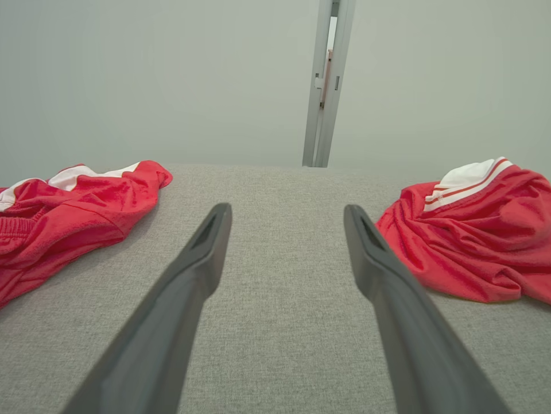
<question>Find out if the garment at pixel (485, 236) is farther than 0.5 m from the camera
Answer yes or no.</question>
<answer>No.</answer>
<question>Measure how much further back the surface at (513, 386) is relative to the surface at (379, 249).</question>
<answer>0.121 m.</answer>
<question>Would the surface at (356, 161) be farther from the viewpoint than the surface at (257, 298)? Answer yes or no.</question>
<answer>Yes.</answer>
<question>which is deeper the surface at (317, 344) or the surface at (72, 30)</question>
<answer>The surface at (72, 30).</answer>
<question>Estimate how far from the lens the surface at (380, 61) is.</question>
<answer>0.717 m.</answer>
<question>How far off is the surface at (380, 61) from the garment at pixel (485, 236)?</question>
<answer>0.614 m.</answer>
